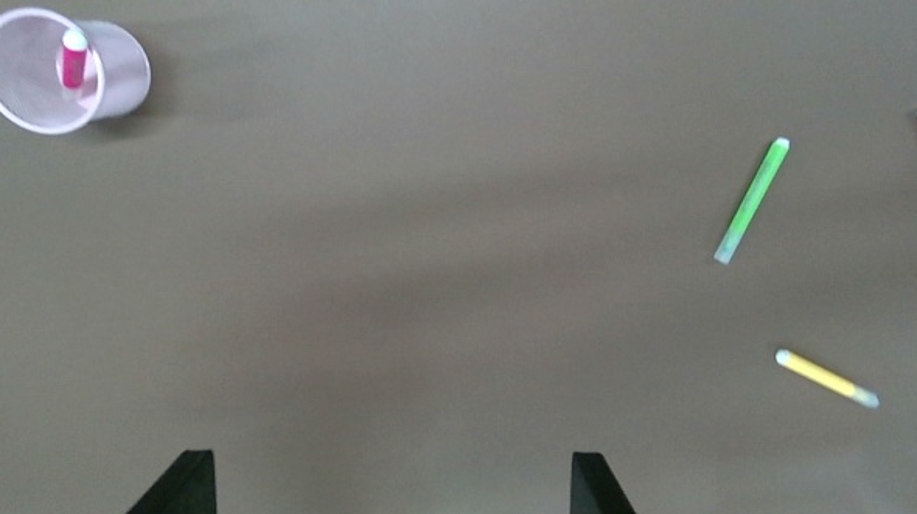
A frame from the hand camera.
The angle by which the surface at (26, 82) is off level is 88°.
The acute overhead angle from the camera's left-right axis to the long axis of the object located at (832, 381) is 28°.
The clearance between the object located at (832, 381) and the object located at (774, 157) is 12.4 centimetres.
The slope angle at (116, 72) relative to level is 89°.
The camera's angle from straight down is 19°.
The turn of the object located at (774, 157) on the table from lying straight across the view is 70°.
